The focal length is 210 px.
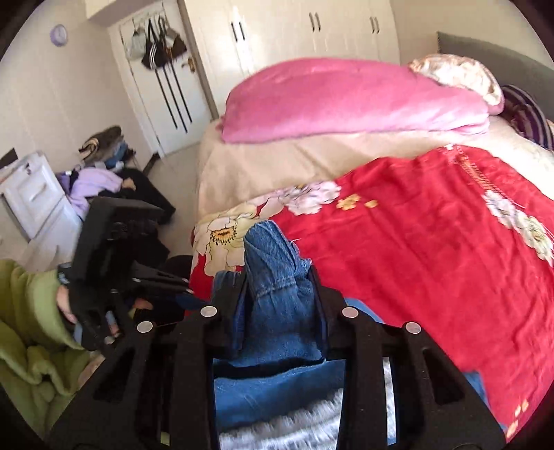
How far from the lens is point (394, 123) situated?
0.517 metres

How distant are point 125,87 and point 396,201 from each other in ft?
9.391

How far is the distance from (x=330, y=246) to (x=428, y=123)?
0.579m

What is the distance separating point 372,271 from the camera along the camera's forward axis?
22.7cm

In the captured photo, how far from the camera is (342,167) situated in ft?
1.375

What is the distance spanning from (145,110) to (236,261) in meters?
2.645

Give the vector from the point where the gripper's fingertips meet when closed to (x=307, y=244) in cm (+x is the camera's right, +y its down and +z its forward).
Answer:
(3.9, -0.6, 14.6)

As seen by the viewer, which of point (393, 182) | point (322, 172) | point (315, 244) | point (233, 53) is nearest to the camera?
point (315, 244)

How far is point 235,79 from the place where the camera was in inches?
67.43

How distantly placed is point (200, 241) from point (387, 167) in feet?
1.098

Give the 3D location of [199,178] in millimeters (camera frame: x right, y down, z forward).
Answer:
(-210, -116, 546)

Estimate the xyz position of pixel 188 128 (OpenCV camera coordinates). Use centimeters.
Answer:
(-108.0, -114.0, 228.4)

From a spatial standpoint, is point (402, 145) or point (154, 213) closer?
point (154, 213)

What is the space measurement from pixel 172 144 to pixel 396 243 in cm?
276.9

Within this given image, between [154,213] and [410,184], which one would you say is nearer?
[154,213]

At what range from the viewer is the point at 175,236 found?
3.736 feet

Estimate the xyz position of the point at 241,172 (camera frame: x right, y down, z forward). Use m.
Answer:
(-0.079, -0.110, 0.468)

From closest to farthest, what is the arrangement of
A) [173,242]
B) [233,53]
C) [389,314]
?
[389,314]
[173,242]
[233,53]

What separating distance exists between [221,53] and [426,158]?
2.033m

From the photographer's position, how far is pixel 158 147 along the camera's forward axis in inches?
90.94

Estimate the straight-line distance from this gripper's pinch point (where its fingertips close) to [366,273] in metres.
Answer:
0.145

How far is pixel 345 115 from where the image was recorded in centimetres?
52.7

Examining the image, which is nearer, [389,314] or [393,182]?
[389,314]

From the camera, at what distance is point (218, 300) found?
0.296 feet

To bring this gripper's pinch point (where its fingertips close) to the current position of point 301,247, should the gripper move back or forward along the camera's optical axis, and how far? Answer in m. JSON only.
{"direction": "forward", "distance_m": 0.144}

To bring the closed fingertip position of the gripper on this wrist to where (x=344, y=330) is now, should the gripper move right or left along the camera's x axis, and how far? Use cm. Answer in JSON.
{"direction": "right", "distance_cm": 2.5}

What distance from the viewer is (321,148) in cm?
50.5
